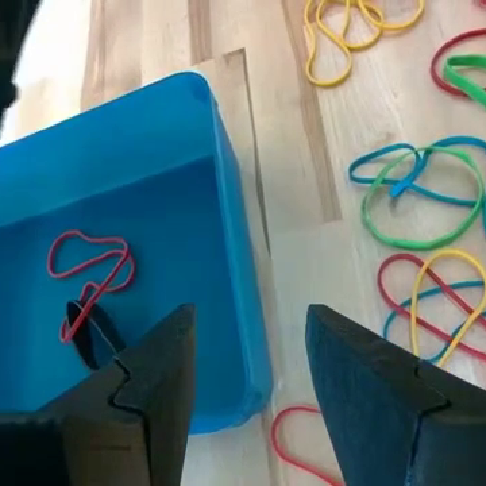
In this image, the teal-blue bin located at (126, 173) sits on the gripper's left.
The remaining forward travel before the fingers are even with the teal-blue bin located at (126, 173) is 8.2 inches.
